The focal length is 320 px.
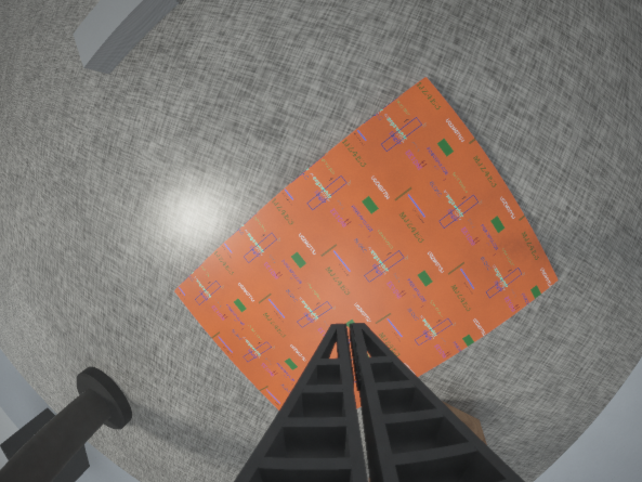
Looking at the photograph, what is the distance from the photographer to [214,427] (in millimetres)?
283

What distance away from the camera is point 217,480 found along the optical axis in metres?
0.311

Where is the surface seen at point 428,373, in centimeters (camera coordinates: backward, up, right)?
(-22.4, -10.4, 8.4)

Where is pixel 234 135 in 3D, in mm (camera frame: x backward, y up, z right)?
(-214, 75, -62)

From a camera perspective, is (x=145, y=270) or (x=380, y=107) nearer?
(x=380, y=107)

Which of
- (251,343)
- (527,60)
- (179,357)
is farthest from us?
(179,357)

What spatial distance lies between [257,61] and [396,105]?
4.11 inches

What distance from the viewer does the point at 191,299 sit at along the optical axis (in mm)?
239

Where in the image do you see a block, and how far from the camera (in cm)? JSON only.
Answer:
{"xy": [121, 23], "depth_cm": 17.7}

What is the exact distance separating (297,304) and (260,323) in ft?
0.113

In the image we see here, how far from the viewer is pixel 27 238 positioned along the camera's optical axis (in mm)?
293

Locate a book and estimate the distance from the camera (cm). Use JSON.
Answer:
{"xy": [374, 251], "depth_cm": 20.3}

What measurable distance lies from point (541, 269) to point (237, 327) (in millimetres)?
230

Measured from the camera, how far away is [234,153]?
0.710 feet

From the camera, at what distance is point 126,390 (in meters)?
0.303

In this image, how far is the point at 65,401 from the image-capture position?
1.176ft

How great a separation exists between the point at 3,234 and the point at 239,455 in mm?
462

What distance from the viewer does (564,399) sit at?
0.677 ft

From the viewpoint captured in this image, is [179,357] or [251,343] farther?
[179,357]
